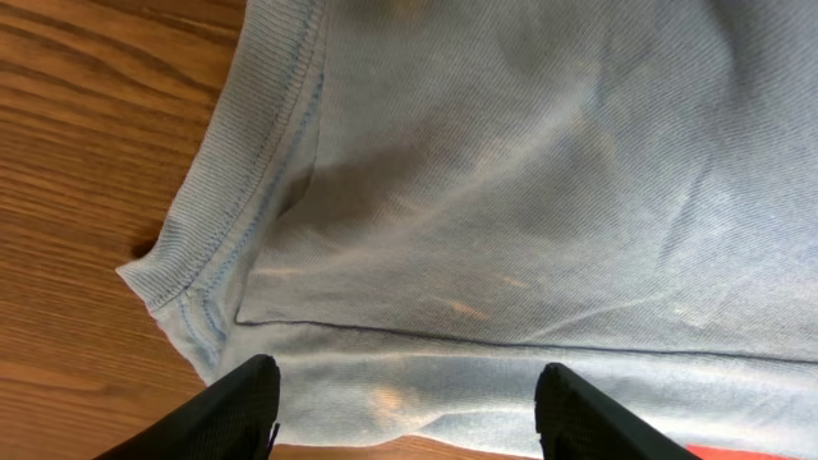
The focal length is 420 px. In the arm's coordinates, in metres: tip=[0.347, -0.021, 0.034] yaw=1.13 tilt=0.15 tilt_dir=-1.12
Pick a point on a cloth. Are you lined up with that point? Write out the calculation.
Cloth: pixel (499, 193)
Where the gripper would land: (419, 272)
Error right in the image ≈ 0.020 m
Error up in the image ≈ 0.030 m
Image right, in the arm's axes = (cos(yaw), sin(yaw)) = (cos(1.13), sin(1.13)) = (0.427, 0.904)
Image up, in the arm's axes = (-sin(yaw), cos(yaw)) = (-0.904, 0.427)
Move = error right × image right + error up × image up = 0.020 × (0.427, 0.904) + 0.030 × (-0.904, 0.427) = (-0.019, 0.031) m
Target = tip + move = (0.347, -0.021) + (-0.019, 0.031) = (0.328, 0.010) m
Distance to move = √((-0.019)² + 0.031²) = 0.036 m
Lined up (within 0.02 m)? 0.036 ≥ 0.02, so no
